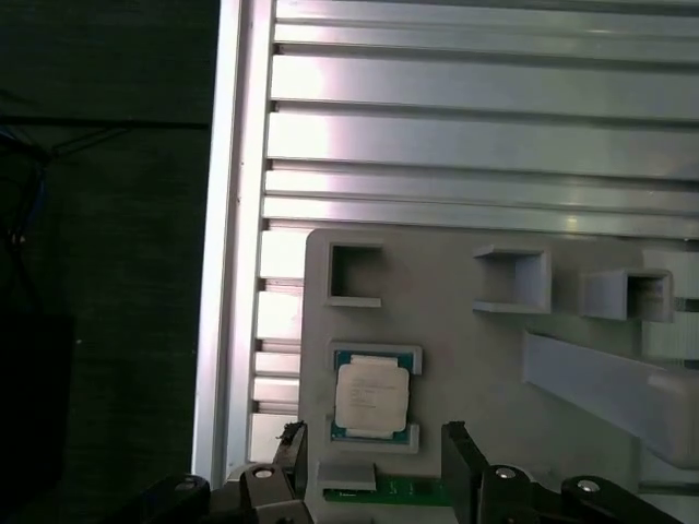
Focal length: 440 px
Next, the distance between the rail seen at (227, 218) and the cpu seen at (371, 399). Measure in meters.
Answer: 0.147 meters
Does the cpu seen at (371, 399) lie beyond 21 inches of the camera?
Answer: no
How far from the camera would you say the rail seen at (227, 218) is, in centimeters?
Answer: 28.6 centimeters
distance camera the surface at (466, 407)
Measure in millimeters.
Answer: 274 millimeters
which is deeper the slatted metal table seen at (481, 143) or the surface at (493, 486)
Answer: the slatted metal table seen at (481, 143)
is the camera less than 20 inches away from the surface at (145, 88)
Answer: no
